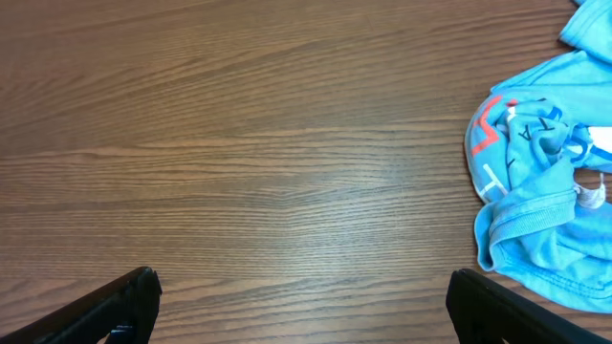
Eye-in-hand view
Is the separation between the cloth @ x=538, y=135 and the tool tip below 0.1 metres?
no
